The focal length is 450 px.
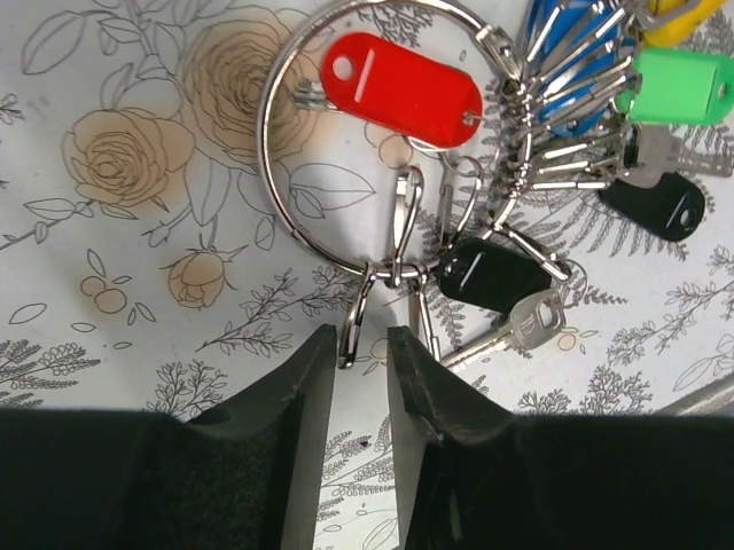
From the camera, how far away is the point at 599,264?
16.4 centimetres

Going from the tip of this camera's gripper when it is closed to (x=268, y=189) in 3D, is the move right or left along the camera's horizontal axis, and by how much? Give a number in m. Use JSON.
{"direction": "left", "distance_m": 0.026}

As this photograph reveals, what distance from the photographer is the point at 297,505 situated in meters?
0.07

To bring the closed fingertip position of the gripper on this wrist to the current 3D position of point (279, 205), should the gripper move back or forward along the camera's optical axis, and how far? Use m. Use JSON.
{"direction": "back", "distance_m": 0.018}

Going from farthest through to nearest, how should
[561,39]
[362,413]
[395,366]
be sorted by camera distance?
1. [362,413]
2. [561,39]
3. [395,366]

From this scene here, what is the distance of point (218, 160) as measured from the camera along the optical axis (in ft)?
0.42

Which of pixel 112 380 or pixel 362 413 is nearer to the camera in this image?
pixel 112 380

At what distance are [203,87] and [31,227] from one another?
0.203ft

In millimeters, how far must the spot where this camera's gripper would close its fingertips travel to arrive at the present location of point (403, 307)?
18

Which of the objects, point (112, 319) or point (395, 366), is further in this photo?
point (112, 319)

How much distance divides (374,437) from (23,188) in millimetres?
136

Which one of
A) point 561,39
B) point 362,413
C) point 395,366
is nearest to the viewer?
point 395,366

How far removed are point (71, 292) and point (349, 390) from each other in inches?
3.65

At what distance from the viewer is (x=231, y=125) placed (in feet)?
0.41

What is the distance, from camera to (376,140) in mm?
134

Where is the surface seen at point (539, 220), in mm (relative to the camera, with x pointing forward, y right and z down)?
(154, 59, -21)

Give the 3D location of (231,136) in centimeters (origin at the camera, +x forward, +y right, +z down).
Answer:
(12.6, -3.9, -4.1)

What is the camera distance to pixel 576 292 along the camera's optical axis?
16.6 cm

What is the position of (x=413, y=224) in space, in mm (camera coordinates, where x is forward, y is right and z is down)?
(144, 14, -19)

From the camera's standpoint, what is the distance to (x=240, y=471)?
0.05 metres

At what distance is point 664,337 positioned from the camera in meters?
0.18

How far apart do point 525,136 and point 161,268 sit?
11.9cm

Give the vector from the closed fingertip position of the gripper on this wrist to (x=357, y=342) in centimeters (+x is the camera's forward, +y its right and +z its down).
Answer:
(0.4, -0.1, 0.2)

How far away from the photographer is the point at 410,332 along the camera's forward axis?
0.435ft

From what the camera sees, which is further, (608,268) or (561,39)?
(608,268)

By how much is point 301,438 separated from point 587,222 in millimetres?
134
